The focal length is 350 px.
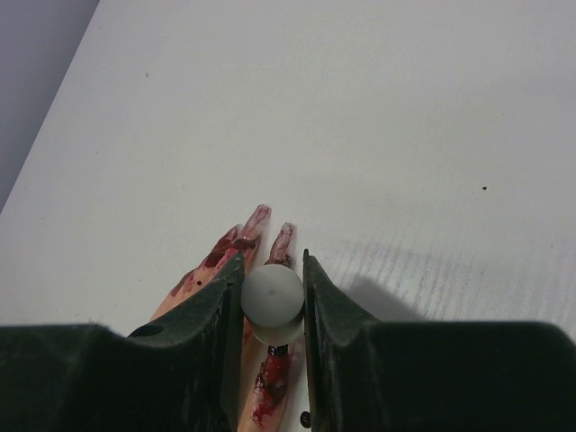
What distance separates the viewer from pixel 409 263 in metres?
0.15

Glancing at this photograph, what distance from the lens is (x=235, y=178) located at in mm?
231

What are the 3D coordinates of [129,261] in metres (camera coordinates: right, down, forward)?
(-0.124, 0.033, 0.270)

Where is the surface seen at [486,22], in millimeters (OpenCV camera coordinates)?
(94, -93, 167)

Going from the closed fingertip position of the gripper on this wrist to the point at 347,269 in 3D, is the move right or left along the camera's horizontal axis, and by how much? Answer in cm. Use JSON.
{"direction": "right", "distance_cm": 3.4}

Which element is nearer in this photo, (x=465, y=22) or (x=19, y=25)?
(x=465, y=22)

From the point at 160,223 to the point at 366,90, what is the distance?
17.1cm

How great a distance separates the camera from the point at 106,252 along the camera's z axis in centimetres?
29.1

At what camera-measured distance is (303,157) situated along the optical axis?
0.20 meters

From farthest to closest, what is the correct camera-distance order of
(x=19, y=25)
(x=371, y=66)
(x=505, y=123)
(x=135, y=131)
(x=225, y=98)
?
(x=19, y=25)
(x=135, y=131)
(x=225, y=98)
(x=371, y=66)
(x=505, y=123)

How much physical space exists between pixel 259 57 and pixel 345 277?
17.5 cm

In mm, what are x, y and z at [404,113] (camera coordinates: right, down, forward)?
(57, -52, 177)

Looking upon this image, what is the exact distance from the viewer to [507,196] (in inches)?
5.53

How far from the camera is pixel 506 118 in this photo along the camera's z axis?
0.15 metres

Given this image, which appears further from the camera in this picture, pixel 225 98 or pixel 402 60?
pixel 225 98

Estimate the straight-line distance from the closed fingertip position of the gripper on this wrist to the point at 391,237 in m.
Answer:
0.06

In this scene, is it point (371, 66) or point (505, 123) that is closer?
point (505, 123)

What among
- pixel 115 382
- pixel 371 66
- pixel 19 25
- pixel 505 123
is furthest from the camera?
pixel 19 25

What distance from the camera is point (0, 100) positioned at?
1.575 feet

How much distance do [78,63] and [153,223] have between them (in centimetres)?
34.0

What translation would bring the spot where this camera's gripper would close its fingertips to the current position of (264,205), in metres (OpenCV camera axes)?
(-0.009, -0.027, 0.059)

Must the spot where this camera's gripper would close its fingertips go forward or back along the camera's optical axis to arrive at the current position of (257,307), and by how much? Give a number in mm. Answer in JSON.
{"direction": "back", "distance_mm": 28}

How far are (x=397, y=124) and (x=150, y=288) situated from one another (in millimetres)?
192

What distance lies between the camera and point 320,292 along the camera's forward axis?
0.10 meters

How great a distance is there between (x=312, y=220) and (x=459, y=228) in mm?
72

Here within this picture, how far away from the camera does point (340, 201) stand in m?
0.18
